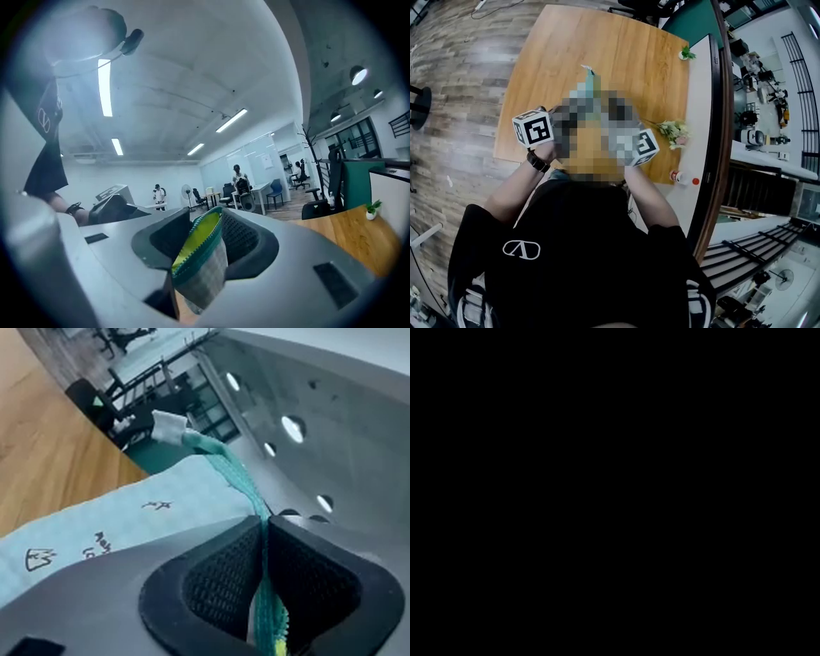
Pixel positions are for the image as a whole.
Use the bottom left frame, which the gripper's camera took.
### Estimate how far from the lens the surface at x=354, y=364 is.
101 centimeters or so.

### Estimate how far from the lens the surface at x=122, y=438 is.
165 centimeters or so.

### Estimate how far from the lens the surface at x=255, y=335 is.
204 centimeters or so.

